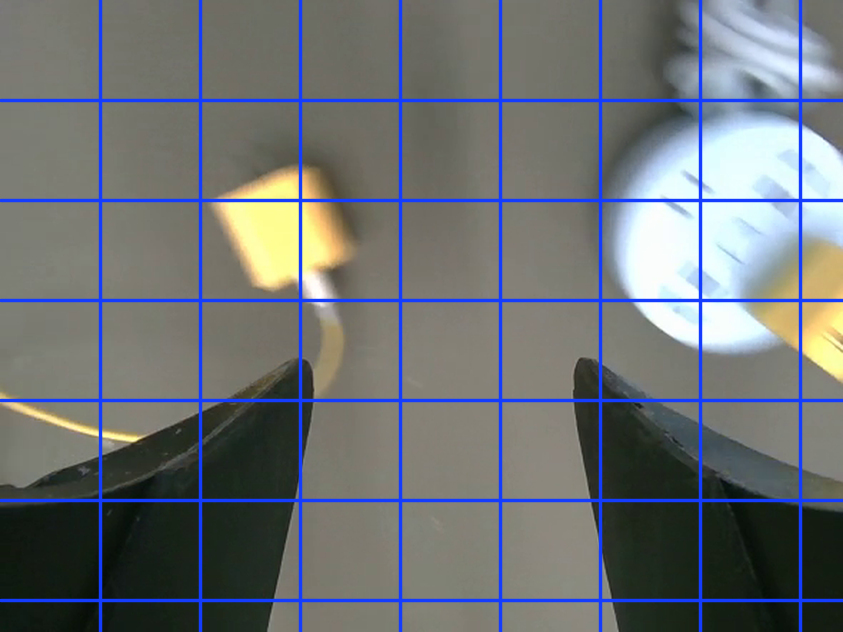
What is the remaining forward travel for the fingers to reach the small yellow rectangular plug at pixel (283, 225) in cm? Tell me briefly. Approx. 9 centimeters.
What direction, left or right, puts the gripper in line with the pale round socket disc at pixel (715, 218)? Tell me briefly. Hmm, right.
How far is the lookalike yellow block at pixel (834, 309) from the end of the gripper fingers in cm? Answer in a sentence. Distance is 15 centimeters.
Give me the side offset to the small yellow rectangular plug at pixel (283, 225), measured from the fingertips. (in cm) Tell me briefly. About 7 centimeters to the left.
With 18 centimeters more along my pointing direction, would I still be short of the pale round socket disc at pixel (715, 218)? No.
